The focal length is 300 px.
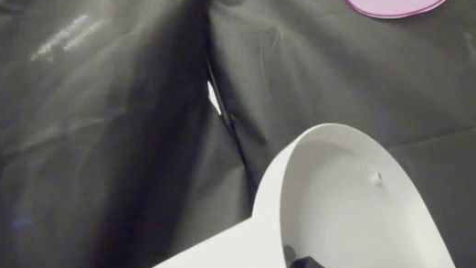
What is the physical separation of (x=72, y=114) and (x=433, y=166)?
66.9cm

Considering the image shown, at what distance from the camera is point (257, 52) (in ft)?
2.259

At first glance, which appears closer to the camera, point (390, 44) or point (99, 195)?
point (99, 195)

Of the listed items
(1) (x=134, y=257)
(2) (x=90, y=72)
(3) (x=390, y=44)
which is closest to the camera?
(1) (x=134, y=257)

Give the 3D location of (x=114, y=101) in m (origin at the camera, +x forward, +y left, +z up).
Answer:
(0.471, 0.207, 0.069)

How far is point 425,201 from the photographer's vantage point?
51.5 centimetres

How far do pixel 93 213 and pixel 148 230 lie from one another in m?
0.099

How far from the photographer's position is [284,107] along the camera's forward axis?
661 millimetres

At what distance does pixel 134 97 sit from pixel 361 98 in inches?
17.39

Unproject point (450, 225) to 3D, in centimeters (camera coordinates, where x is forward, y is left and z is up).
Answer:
(48.6, -44.2, -20.9)

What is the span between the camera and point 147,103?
516 mm

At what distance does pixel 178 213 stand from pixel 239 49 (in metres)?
0.446

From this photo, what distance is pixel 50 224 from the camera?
31.8cm

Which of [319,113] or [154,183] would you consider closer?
[154,183]

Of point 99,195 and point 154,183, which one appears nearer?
point 99,195

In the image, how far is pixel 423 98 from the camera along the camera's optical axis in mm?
525

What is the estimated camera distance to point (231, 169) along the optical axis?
61.4 centimetres

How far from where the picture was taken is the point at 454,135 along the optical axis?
1.616 ft

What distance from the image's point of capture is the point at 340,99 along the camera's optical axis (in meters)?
0.608

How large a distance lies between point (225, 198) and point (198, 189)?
0.057m

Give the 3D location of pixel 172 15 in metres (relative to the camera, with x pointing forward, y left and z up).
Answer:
(0.611, 0.157, 0.305)

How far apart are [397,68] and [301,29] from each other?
0.238m

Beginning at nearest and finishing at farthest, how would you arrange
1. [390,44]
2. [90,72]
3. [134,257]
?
[134,257] < [90,72] < [390,44]
